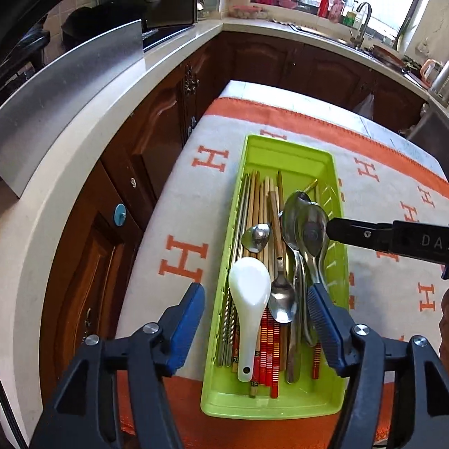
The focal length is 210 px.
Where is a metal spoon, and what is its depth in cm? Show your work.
Position in the image: (255, 237)
Opposite edges: (246, 249), (267, 224)
Span in the image = √((267 − 246)² + (249 − 224)²) = 33 px
Physical span ≈ 3.5 cm
Distance = focal length × physical span / span in the image = 210 × 3.5 / 33 = 22.3 cm
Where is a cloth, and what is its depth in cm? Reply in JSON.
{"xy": [395, 293], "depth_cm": 23.2}
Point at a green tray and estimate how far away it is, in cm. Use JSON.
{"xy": [225, 396], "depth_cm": 15.2}
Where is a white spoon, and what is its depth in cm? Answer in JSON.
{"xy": [248, 276], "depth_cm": 19.2}
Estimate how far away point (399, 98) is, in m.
0.728
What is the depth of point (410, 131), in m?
0.849
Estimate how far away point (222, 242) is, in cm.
22.8
